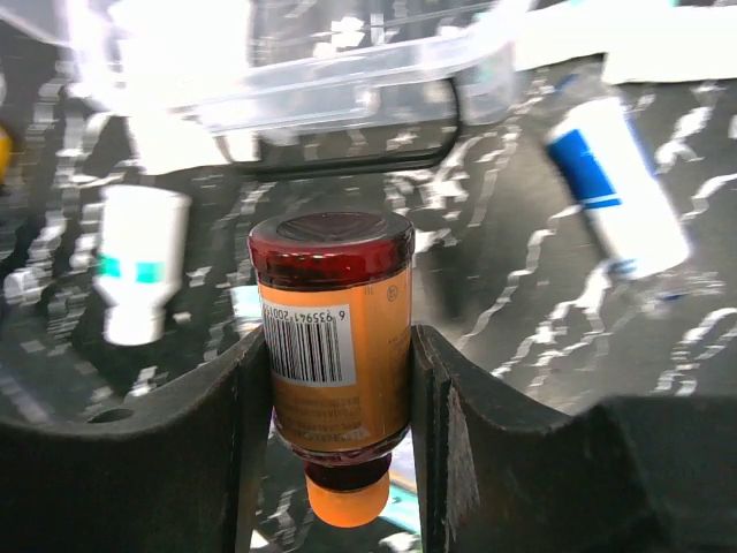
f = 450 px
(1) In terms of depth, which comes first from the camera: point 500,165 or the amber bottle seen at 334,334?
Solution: The amber bottle seen at 334,334 is the nearer one.
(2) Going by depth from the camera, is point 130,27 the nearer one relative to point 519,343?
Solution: Yes
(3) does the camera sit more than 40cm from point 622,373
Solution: No
